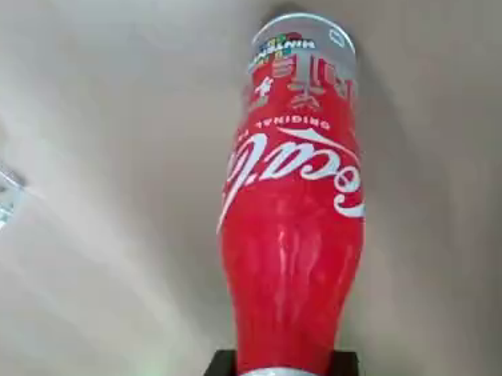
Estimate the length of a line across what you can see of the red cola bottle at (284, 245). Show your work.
Actual span ≈ 4.6 cm
Edges: (220, 245), (362, 245)
Span in pixels = 362 - 220 = 142 px
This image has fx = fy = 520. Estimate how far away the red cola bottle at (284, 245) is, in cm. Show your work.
Distance from the camera = focal length × actual span / span in pixels = 520 × 4.6 / 142 = 16.8 cm
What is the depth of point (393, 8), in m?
0.244
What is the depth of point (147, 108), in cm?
28.9
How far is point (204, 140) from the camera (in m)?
0.305
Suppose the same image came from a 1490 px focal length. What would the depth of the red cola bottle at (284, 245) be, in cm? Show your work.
Distance from the camera = focal length × actual span / span in pixels = 1490 × 4.6 / 142 = 48.3 cm
